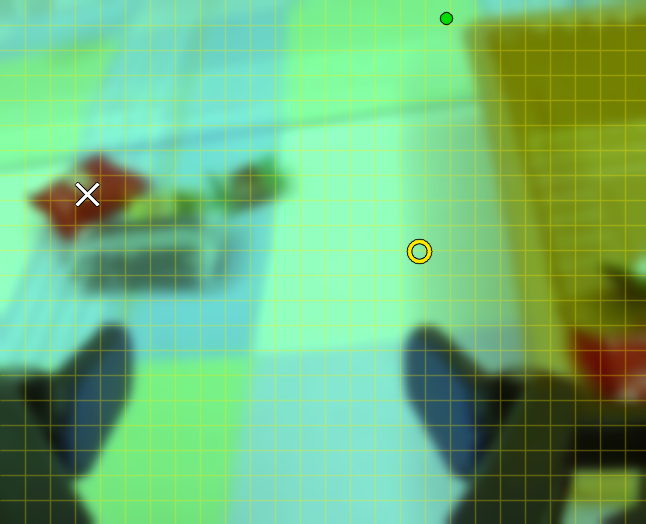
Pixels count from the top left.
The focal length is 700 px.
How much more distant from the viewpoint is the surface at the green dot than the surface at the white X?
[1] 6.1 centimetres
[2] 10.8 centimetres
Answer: [2]
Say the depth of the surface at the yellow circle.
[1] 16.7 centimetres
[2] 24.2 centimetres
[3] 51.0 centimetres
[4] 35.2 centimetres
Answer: [4]
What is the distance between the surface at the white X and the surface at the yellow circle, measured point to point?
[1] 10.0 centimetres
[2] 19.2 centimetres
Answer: [2]
